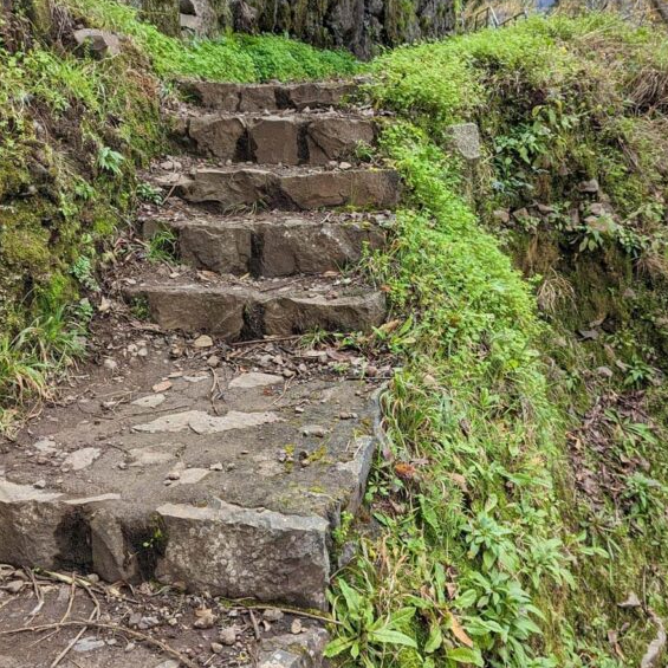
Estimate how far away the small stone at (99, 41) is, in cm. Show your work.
Edge pixels: (73, 38), (121, 42)
Real span: about 27.3 cm
Span in pixels = sqrt((121 - 73)^2 + (42 - 38)^2) = 48 px
Focal length: about 670 px
Distance = focal length * real span / span in pixels = 670 * 27.3 / 48 = 381.1 cm
